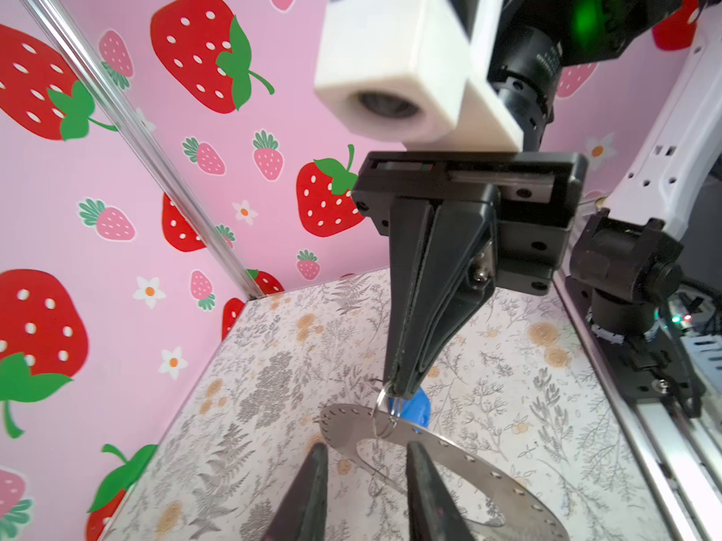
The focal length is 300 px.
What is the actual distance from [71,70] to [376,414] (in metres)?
0.829

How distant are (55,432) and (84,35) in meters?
0.651

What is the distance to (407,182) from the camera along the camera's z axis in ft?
0.462

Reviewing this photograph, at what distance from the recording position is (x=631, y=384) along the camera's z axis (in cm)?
31.9

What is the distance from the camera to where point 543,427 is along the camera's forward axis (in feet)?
1.091

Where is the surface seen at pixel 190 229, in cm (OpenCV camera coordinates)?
(-41.9, -9.2, 76.3)

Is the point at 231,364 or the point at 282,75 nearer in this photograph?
the point at 282,75

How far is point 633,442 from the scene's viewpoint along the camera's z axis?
29.0cm

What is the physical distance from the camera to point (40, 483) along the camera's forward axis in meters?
0.435

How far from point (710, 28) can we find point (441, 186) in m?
0.363

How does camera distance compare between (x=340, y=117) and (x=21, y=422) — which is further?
(x=21, y=422)

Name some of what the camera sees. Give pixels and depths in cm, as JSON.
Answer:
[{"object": "keys", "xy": [419, 408], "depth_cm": 14.5}]

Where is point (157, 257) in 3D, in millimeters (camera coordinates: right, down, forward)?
(-441, -25, 671)

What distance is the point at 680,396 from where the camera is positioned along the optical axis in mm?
289

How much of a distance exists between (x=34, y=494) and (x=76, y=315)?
0.247 m

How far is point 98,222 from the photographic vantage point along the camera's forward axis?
0.583 metres

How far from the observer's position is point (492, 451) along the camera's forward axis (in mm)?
334

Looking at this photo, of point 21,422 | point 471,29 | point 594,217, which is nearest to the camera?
point 471,29
